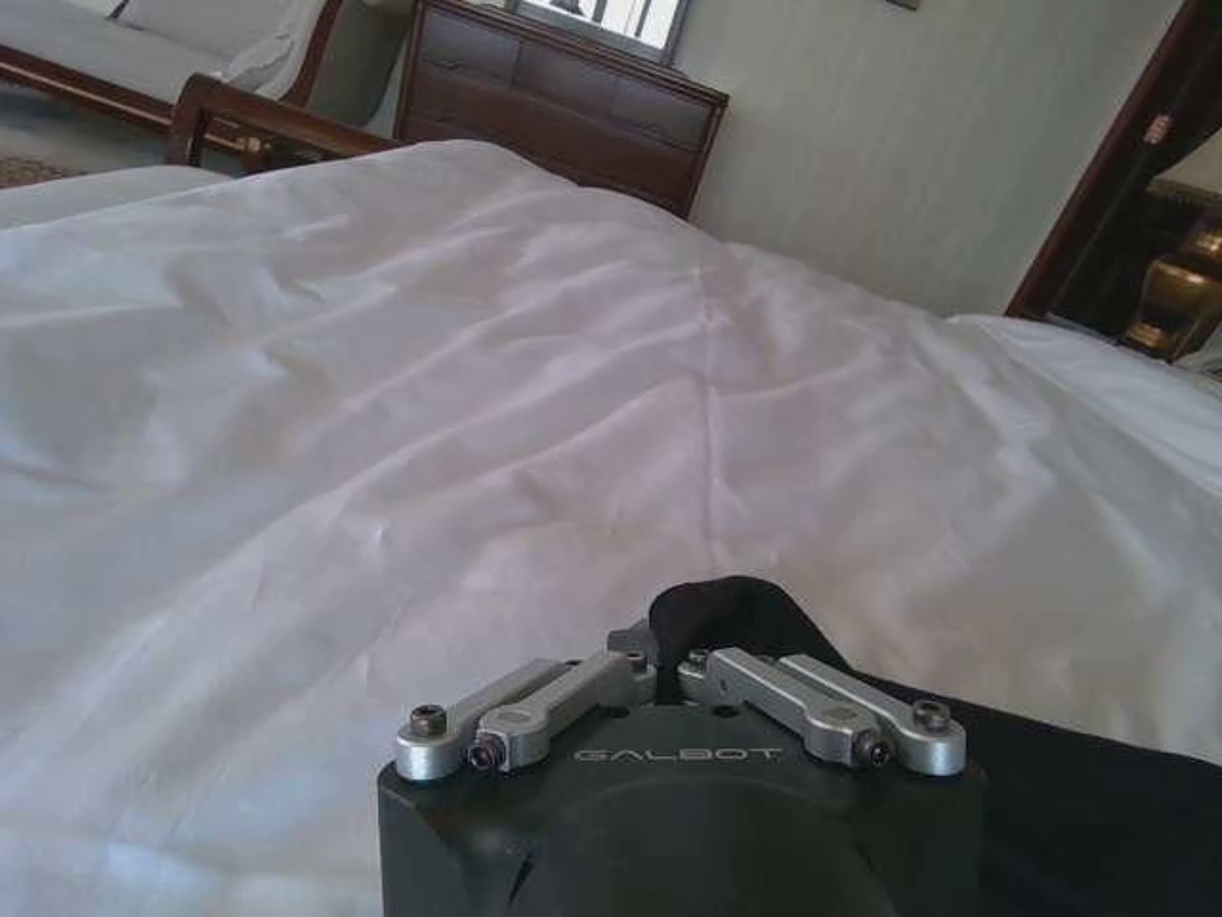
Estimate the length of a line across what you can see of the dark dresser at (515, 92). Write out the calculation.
Physical span ≈ 110.5 cm
Edge pixels: (406, 63), (710, 145)
Span in the image = sqrt((710 - 406)^2 + (145 - 63)^2) = 315 px
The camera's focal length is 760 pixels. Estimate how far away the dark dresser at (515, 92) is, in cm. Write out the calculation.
Distance from the camera = focal length * physical span / span in the image = 760 * 110.5 / 315 = 266.6 cm
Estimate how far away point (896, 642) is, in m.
0.392
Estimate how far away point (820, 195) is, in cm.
317.2
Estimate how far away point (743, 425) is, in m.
0.573
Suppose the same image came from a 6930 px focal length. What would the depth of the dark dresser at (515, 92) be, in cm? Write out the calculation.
Distance from the camera = focal length * physical span / span in the image = 6930 * 110.5 / 315 = 2431.0 cm
